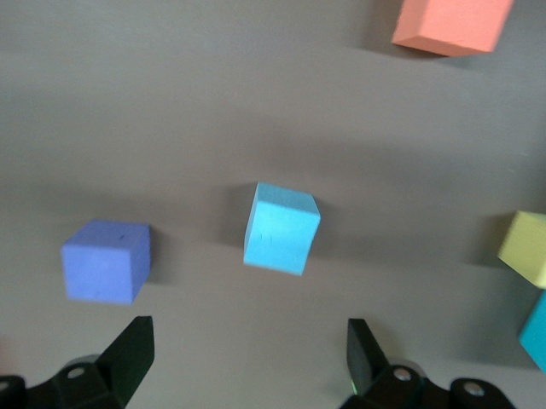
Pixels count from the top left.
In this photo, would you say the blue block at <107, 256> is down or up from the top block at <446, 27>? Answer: down
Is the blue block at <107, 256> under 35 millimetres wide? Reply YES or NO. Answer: NO
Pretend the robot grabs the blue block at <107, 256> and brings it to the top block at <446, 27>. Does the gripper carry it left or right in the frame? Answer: right
